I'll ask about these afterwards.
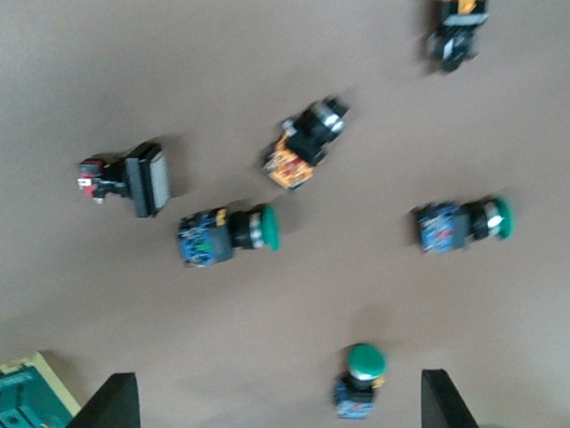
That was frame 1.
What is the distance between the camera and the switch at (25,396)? 43.9 centimeters
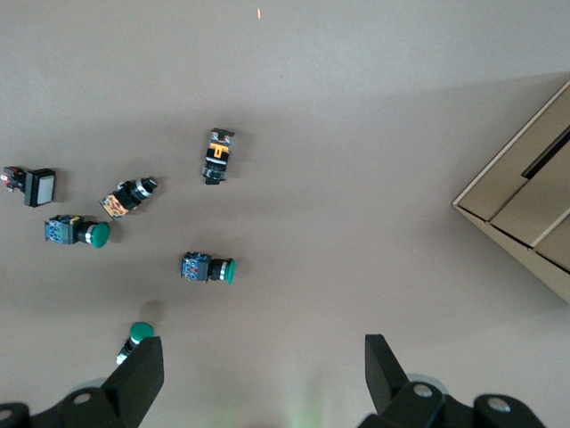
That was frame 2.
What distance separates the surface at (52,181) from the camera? 48.5 centimeters
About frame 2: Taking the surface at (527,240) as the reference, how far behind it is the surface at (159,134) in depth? 10.5 centimeters
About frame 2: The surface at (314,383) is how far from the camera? 63.8 centimeters
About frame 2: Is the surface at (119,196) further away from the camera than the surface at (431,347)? no
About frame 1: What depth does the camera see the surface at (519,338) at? 50.1 centimeters
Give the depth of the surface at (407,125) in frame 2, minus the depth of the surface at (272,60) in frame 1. 13.4 centimeters
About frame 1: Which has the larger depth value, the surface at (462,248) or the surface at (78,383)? the surface at (78,383)
